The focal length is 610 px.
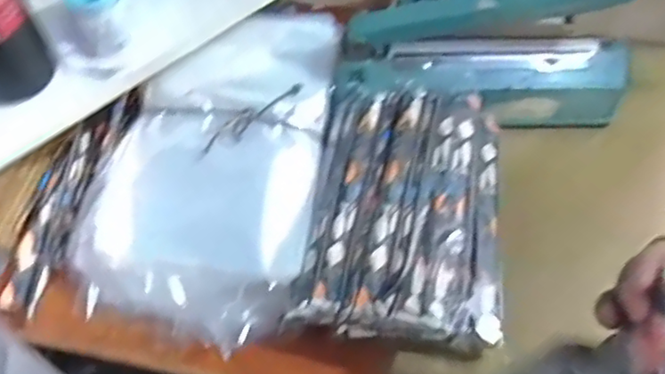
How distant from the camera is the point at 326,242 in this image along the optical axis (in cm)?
53.8

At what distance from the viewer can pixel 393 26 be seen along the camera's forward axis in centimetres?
65.6

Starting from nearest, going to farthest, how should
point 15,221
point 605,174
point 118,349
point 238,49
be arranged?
point 118,349, point 15,221, point 238,49, point 605,174

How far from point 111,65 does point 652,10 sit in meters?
0.584

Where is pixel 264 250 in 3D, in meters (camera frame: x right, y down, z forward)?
(-0.061, 0.058, 0.546)

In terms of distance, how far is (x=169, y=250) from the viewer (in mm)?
543

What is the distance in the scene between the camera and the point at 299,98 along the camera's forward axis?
0.626 meters

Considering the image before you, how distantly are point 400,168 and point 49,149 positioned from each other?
1.212ft

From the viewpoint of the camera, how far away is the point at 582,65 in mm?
635

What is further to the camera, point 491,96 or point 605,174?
point 605,174

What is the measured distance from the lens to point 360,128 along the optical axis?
23.80 inches

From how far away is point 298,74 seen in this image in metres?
0.636

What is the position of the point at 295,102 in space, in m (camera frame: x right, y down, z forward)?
(-0.039, -0.087, 0.621)

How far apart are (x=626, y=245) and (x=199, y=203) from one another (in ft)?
2.163

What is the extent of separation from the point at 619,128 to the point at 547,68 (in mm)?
179

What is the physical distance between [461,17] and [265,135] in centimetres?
22.9

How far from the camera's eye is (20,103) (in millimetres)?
556

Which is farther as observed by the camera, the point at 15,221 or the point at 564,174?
the point at 564,174

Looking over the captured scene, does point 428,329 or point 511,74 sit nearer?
point 428,329

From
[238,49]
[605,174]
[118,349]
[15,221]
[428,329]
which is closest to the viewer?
[428,329]

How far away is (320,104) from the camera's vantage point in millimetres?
636

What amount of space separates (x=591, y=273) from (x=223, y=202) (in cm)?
66.0

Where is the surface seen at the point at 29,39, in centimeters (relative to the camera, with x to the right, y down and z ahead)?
(-27.3, -13.3, 52.8)
